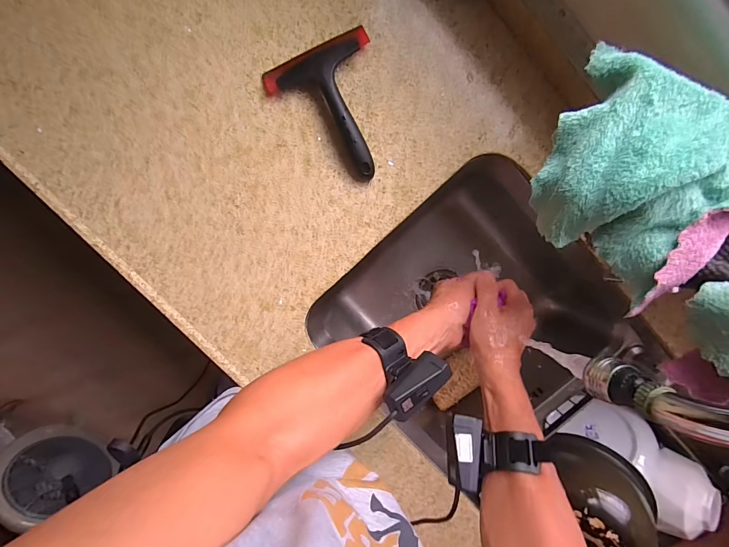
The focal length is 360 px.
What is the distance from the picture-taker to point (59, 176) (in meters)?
0.47

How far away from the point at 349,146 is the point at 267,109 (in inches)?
4.65

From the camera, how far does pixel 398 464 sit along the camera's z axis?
550mm

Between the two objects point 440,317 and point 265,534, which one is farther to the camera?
point 440,317

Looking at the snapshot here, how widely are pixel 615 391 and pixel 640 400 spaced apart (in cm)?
1.9

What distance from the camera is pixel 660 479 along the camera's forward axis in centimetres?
53.7

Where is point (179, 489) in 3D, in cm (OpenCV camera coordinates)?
(-10.1, 11.8, 19.8)

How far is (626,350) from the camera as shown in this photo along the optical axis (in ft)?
1.82

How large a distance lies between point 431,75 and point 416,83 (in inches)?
0.80

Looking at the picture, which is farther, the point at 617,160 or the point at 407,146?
the point at 407,146

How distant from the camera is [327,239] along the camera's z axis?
492 millimetres

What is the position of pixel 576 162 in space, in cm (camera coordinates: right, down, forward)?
(16.4, -8.5, 28.0)

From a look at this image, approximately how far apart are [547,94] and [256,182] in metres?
0.39

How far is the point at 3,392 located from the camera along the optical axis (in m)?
1.33

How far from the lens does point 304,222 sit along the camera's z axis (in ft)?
1.60

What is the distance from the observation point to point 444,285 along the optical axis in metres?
0.47

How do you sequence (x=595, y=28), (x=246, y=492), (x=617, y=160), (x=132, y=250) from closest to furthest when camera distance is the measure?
(x=246, y=492)
(x=617, y=160)
(x=595, y=28)
(x=132, y=250)

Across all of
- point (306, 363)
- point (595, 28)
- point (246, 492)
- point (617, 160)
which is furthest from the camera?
point (595, 28)

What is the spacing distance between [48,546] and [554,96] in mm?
599

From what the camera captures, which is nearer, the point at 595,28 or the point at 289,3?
the point at 595,28

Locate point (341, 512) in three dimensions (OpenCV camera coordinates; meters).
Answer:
(-0.018, 0.189, 0.285)

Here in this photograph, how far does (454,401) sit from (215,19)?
0.70m

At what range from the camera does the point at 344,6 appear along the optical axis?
1.458 ft
